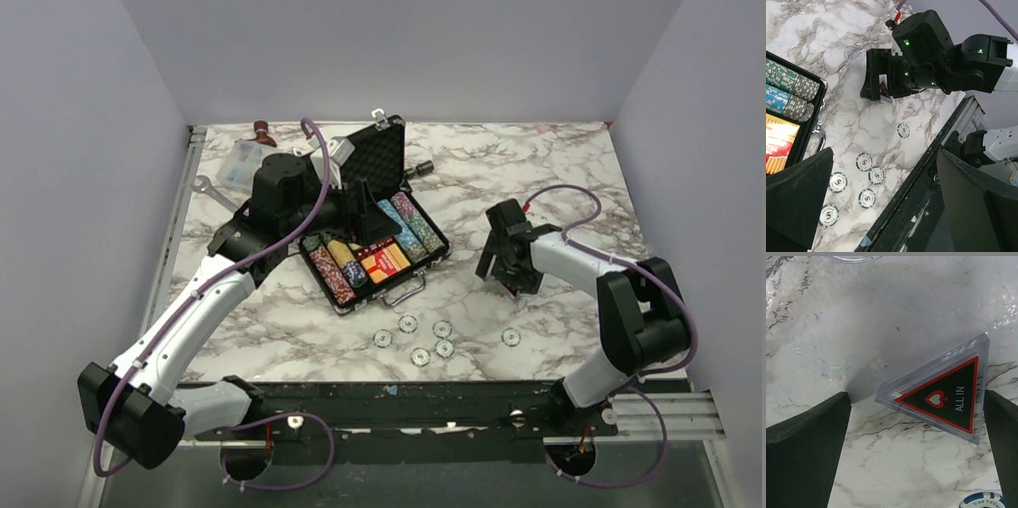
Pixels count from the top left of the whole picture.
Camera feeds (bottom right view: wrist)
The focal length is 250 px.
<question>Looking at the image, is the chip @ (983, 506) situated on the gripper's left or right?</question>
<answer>Right</answer>
